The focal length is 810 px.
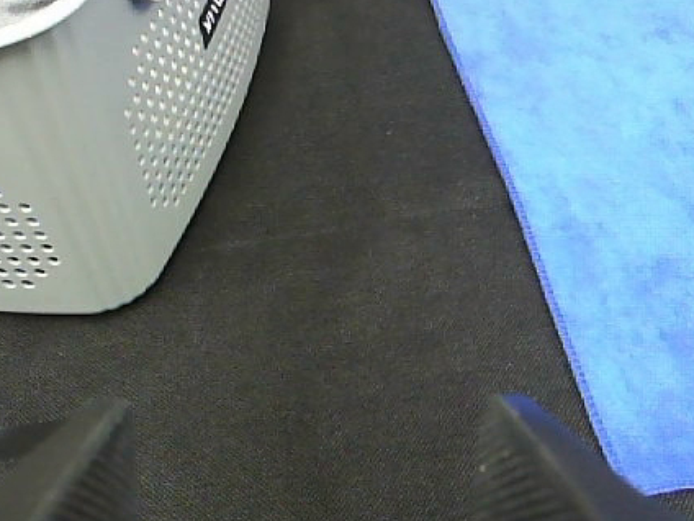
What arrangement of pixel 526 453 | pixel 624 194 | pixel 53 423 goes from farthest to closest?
pixel 624 194
pixel 53 423
pixel 526 453

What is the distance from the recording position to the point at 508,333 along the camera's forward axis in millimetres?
430

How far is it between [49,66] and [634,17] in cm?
43.8

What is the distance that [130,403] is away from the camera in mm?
411

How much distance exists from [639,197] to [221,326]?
254mm

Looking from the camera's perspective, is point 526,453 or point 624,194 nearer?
point 526,453

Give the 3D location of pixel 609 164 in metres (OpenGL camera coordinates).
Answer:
(0.159, 0.058, -0.502)

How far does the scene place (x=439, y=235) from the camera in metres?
0.475

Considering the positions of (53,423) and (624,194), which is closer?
(53,423)

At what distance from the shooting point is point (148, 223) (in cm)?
42.1

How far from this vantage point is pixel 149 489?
38.3cm

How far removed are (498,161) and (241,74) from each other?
17.5cm

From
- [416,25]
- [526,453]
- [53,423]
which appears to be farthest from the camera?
[416,25]

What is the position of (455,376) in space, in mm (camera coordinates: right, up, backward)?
(55, -58, -415)

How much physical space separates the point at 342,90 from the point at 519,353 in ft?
0.769

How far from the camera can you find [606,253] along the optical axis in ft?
1.508

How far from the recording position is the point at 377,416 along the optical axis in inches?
15.84

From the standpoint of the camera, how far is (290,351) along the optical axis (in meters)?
0.428

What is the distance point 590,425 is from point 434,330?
8.9 centimetres

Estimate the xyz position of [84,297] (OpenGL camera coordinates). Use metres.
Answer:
(-0.140, -0.020, -0.425)

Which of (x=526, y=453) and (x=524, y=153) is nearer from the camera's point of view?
(x=526, y=453)

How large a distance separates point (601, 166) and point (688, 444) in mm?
182

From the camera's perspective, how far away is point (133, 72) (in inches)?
14.57
